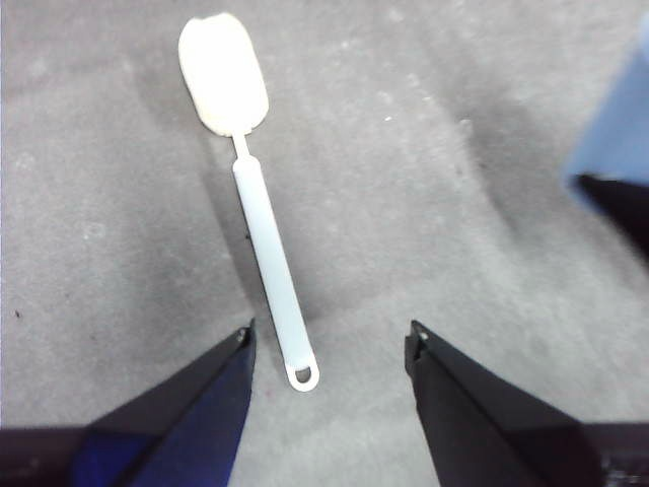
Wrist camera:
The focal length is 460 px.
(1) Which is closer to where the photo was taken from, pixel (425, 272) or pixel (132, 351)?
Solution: pixel (132, 351)
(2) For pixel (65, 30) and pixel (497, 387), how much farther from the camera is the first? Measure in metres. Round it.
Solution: approximately 0.28 m
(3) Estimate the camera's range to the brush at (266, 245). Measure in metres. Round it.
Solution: approximately 0.31 m
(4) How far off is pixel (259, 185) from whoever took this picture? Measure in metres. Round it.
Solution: approximately 0.32 m
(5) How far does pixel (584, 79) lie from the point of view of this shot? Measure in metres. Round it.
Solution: approximately 0.48 m
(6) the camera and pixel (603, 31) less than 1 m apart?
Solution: yes
